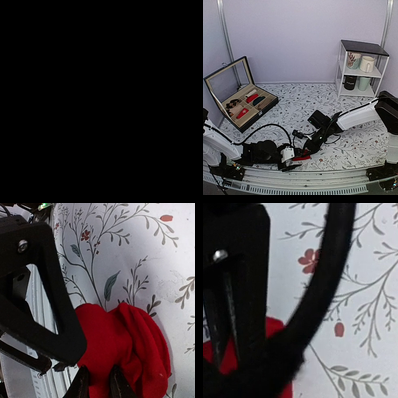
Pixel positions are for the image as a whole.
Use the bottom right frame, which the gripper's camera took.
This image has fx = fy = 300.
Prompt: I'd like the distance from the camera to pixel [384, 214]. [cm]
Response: 19.3 cm

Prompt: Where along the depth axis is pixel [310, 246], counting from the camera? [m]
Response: 0.189 m

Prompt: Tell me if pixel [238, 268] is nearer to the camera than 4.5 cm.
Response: nope

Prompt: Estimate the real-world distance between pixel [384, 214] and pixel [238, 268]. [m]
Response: 0.127 m

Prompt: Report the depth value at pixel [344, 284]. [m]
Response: 0.171 m

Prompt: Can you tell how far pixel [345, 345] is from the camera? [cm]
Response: 15.3 cm

